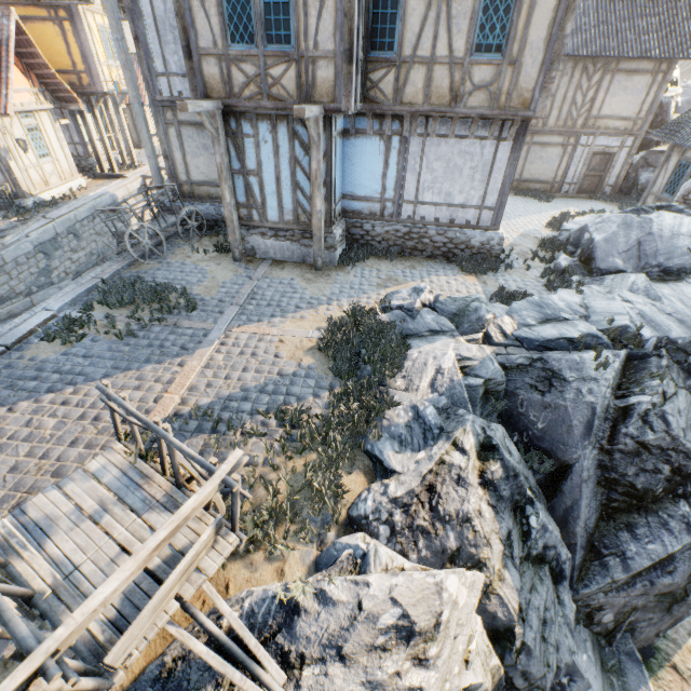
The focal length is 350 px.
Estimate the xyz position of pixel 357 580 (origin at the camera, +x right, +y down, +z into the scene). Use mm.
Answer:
(121, 2289, 3367)

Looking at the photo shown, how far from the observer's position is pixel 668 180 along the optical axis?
572 inches

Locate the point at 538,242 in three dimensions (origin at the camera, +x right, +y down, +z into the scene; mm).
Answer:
(7221, -3863, 12945)

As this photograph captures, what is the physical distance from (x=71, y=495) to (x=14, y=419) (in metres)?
3.14

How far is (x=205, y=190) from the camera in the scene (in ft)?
40.2

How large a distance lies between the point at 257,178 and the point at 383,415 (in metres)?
7.74

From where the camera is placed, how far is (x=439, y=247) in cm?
1120

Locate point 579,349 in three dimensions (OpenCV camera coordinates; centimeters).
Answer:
(488, 8, 721)

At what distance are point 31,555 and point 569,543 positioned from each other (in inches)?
325

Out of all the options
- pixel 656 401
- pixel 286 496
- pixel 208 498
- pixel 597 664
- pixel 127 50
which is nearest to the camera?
pixel 208 498

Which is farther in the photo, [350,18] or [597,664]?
[597,664]

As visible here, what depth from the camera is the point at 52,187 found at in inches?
615

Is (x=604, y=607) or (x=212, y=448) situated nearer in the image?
(x=212, y=448)

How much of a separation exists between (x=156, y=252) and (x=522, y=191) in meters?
18.3

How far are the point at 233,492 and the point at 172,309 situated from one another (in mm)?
6453

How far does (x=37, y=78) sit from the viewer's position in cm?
1469

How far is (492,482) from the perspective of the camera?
490 centimetres

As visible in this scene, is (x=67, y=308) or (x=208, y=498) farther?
(x=67, y=308)

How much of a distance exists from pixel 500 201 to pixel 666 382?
20.5ft

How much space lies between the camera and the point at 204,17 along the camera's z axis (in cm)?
769

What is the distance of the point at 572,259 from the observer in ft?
36.2

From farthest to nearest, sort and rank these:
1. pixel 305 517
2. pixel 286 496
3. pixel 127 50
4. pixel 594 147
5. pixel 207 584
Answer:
pixel 594 147 > pixel 127 50 > pixel 286 496 > pixel 305 517 > pixel 207 584

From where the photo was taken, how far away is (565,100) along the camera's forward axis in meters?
16.4
